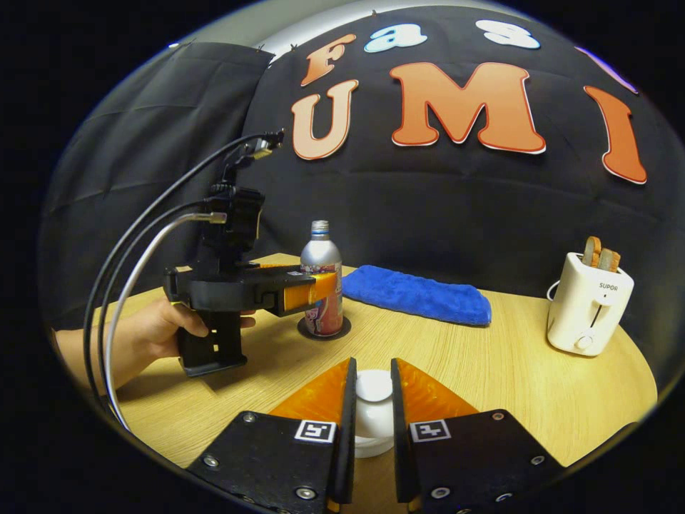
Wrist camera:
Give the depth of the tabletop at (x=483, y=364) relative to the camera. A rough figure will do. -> 24cm
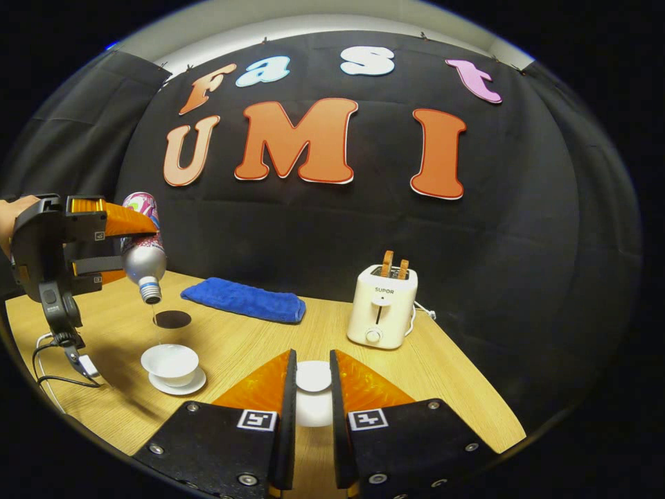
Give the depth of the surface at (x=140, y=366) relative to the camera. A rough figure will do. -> 20cm
